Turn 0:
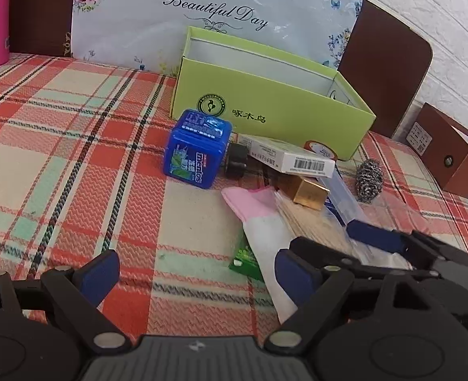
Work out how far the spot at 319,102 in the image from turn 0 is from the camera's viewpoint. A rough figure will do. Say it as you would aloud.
Three hundred sixty-five millimetres
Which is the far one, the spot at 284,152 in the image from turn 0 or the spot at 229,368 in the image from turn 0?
The spot at 284,152 in the image from turn 0
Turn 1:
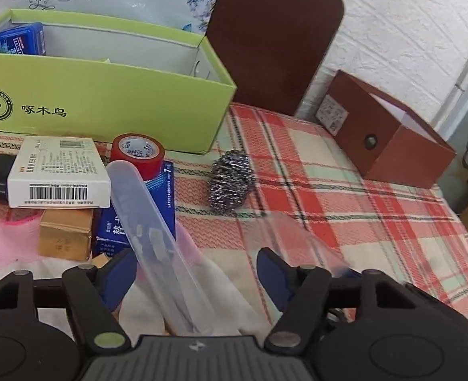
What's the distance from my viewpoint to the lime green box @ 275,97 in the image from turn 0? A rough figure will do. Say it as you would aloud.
Three hundred fifty-six millimetres
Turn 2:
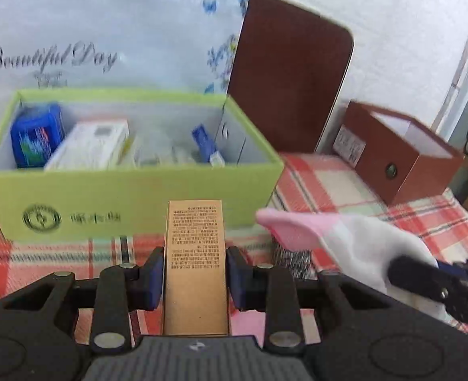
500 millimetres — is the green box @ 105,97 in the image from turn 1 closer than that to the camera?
Yes
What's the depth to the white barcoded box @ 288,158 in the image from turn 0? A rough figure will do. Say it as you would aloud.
Two hundred seventy-three millimetres
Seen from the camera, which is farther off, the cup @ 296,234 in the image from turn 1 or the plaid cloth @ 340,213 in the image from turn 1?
The plaid cloth
